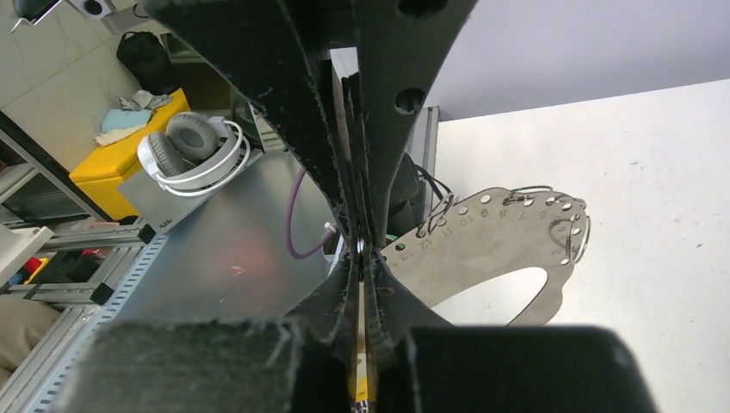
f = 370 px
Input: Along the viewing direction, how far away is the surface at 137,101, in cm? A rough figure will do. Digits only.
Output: 251
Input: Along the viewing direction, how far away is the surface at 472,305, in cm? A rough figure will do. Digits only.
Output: 40
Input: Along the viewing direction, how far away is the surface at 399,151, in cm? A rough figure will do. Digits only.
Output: 11
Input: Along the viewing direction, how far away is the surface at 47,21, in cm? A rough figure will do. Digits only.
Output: 212
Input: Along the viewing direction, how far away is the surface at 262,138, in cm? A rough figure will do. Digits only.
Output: 74
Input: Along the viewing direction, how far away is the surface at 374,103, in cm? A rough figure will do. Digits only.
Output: 9
